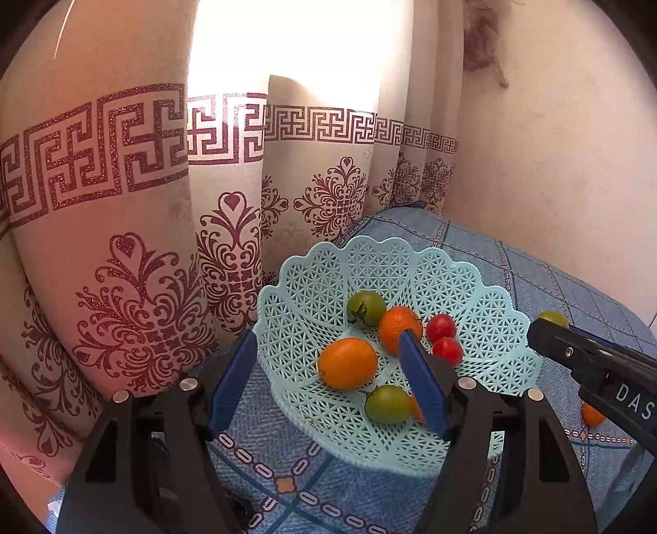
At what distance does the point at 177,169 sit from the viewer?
0.337 feet

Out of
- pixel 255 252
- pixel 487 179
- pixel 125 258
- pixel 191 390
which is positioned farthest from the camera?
pixel 487 179

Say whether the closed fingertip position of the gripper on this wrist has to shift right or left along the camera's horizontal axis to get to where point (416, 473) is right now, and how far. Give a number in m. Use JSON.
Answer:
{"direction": "right", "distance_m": 0.040}

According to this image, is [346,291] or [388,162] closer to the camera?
[346,291]

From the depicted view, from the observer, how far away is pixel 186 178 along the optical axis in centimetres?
11.4

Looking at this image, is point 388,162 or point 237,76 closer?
point 237,76

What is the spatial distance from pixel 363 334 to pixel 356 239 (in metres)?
0.091

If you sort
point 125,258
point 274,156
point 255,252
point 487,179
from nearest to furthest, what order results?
point 125,258
point 255,252
point 274,156
point 487,179

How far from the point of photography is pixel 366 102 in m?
0.298

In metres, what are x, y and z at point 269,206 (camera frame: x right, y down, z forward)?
(-0.081, -0.090, 0.348)

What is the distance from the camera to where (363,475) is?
11.7 centimetres

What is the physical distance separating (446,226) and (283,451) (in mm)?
473

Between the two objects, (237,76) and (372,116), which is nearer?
(237,76)

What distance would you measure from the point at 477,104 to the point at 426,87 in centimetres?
60.3

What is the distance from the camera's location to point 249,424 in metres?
0.139

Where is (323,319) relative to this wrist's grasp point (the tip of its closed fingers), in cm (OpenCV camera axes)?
(-0.2, 0.8, 8.4)

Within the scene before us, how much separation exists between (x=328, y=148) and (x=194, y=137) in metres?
0.219

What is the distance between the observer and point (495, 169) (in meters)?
0.844

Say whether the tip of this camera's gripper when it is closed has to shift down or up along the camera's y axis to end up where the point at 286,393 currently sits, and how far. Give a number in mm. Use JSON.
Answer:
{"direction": "down", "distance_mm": 32}

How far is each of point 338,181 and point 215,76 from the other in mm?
248

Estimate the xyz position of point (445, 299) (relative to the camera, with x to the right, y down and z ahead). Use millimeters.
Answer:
(121, 30, 234)

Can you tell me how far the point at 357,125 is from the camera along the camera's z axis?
0.308m

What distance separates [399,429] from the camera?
0.458 ft

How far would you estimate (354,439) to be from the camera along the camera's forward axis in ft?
0.385

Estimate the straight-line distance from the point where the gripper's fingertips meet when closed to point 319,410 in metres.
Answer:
0.050

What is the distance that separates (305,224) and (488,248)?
33.1cm

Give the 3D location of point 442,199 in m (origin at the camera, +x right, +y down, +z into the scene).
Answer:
(0.366, -0.221, 0.713)
